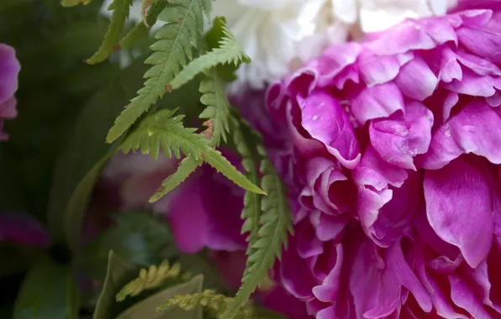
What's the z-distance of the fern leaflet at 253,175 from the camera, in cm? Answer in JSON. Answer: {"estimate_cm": 32.5}
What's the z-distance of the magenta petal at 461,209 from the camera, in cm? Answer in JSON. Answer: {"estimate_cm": 30.9}
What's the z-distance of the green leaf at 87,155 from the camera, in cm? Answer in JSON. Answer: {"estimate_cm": 37.0}
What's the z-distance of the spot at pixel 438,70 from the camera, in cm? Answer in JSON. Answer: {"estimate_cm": 31.9}
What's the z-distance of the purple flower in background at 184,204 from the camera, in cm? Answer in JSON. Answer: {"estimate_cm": 36.6}
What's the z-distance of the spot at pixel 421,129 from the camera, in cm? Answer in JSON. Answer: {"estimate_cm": 30.9}
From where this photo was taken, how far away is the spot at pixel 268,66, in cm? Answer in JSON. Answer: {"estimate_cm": 36.4}
